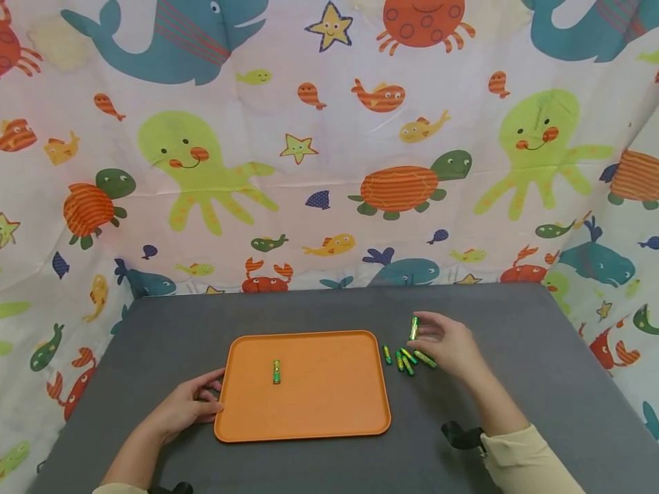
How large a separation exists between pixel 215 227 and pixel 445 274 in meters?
0.546

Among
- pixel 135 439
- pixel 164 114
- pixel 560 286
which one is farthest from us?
pixel 560 286

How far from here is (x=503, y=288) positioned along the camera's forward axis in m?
0.820

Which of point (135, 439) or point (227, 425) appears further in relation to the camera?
point (227, 425)

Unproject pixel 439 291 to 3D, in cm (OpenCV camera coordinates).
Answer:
(26.9, 12.1, 81.6)

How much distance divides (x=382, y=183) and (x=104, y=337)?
680 mm

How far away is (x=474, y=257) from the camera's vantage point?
771 mm

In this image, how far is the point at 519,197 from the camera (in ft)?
2.193

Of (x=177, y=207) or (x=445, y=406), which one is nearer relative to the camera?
(x=445, y=406)

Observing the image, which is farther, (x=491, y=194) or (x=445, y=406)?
(x=491, y=194)

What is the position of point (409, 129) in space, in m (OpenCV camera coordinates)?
(0.136, -0.222, 0.566)

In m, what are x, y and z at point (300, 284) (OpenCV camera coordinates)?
(-0.072, 0.103, 0.826)

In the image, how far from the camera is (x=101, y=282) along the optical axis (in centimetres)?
69.3

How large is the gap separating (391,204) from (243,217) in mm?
304

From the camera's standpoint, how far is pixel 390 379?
63.3 cm

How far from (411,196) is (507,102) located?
0.228 m

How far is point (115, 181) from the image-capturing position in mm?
622

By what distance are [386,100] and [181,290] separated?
673mm

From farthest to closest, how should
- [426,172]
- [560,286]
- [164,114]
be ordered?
[560,286] > [426,172] > [164,114]

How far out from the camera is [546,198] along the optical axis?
67.0 centimetres

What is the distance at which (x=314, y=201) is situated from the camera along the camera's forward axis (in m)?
0.656

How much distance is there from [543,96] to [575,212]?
299mm

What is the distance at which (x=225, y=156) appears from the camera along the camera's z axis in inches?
23.47
